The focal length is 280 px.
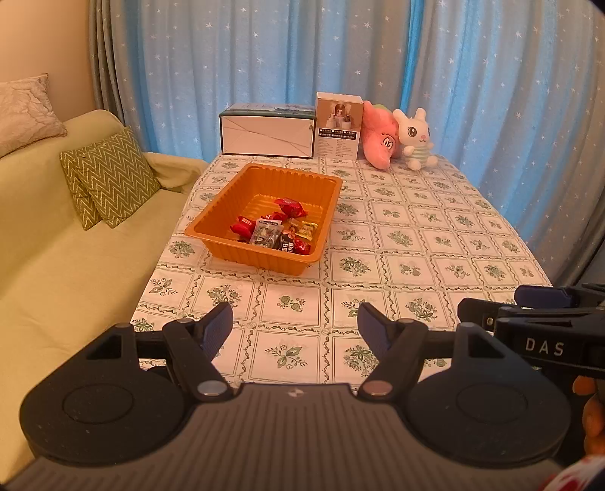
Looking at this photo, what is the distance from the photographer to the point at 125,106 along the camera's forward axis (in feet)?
3.897

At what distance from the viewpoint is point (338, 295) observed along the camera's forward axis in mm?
417

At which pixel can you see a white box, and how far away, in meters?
(268, 134), 0.760 meters

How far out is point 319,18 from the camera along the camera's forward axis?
0.788 m

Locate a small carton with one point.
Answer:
(338, 130)

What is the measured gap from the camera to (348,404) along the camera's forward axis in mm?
54

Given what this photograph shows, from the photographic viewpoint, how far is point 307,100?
1.045 meters

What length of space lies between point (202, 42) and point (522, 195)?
5.096ft

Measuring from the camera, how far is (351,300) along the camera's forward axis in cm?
41.1

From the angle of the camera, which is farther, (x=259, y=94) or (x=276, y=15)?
(x=259, y=94)

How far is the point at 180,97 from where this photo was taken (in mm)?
1155

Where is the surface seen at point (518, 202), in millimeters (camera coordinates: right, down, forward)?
(1008, -163, 969)

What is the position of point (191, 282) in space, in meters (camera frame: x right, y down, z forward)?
(-0.162, 0.069, 0.418)

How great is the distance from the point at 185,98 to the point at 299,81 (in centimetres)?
56.1

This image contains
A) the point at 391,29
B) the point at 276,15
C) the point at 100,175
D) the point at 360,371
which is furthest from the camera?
the point at 100,175

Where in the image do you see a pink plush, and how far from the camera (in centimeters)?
(378,138), 77.2 centimeters

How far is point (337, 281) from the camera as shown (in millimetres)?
439

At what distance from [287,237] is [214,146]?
3.230 feet

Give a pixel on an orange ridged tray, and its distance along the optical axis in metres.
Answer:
(227, 211), 0.517 metres

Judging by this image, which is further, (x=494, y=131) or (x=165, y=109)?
(x=165, y=109)

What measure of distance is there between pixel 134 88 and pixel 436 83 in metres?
1.385

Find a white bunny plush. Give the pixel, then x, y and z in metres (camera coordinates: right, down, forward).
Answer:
[414, 139], at (0.348, -0.288, 0.736)
